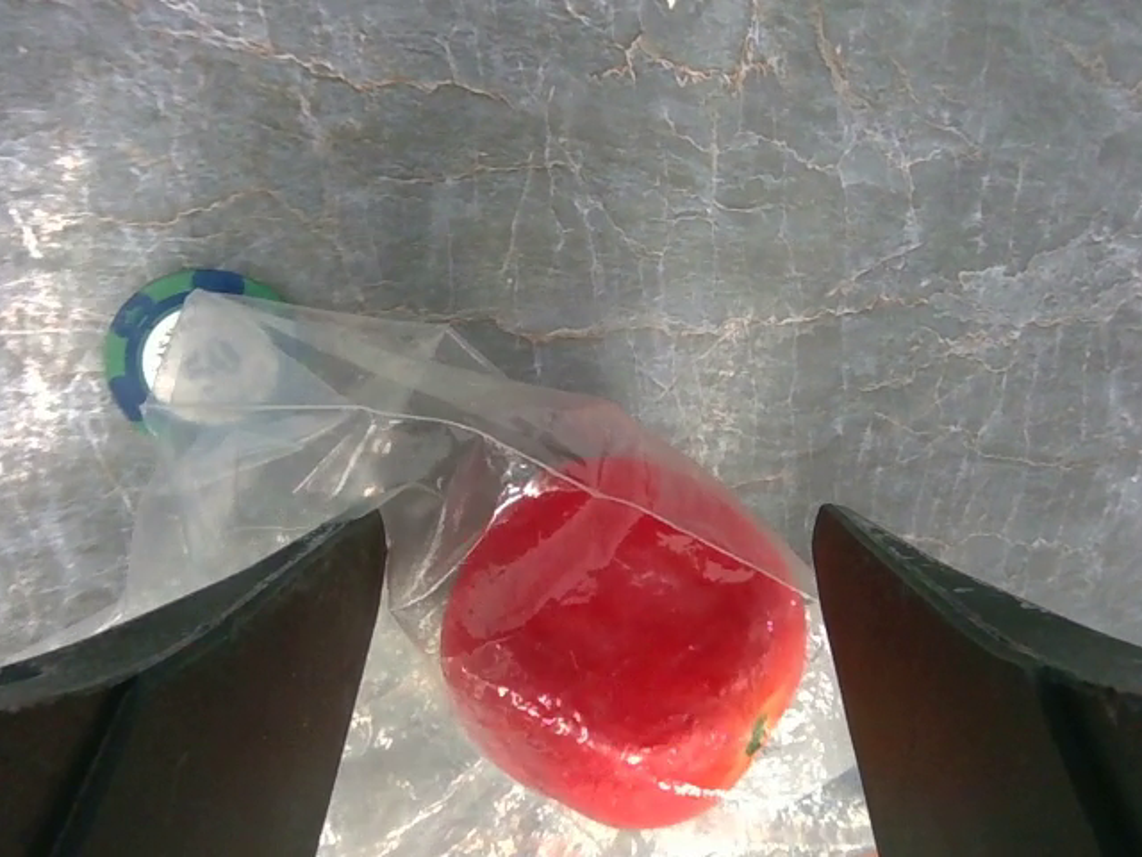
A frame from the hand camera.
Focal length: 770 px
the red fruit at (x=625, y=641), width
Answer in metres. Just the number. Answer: 0.07
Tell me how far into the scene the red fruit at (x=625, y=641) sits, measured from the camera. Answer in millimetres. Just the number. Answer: 152
